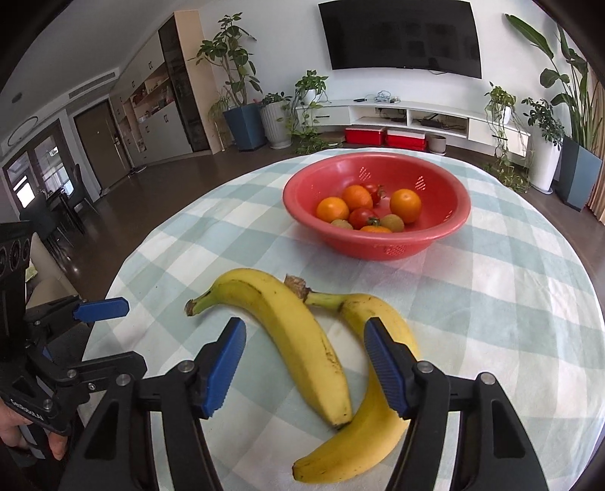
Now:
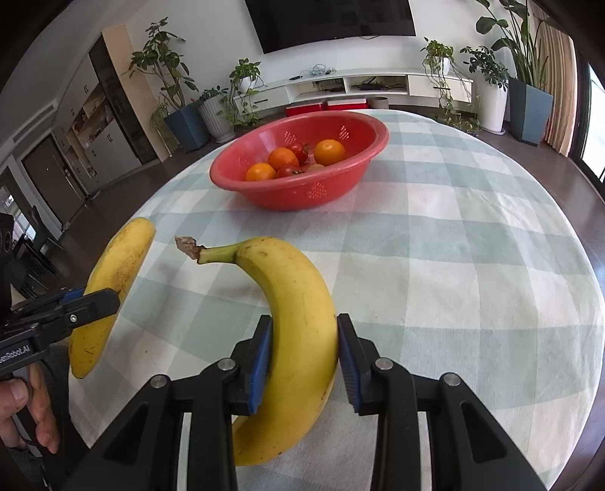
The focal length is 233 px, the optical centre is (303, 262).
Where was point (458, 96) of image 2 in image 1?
[514, 148]
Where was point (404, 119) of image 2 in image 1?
[472, 175]
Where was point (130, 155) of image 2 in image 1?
[183, 140]
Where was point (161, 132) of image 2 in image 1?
[218, 125]
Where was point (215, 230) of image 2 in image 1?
[277, 258]
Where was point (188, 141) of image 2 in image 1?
[244, 139]
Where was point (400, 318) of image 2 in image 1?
hidden
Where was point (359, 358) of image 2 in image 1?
on the gripper
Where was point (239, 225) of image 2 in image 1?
[304, 260]
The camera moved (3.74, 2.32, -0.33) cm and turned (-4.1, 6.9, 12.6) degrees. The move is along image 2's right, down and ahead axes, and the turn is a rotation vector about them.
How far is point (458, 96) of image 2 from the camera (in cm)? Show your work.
In image 1: (514, 148)
Lens distortion: too large to triangulate
Depth ≈ 109.0 cm
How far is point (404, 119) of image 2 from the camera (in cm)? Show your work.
In image 1: (472, 175)
Lens distortion: too large to triangulate
Depth ≈ 34.0 cm
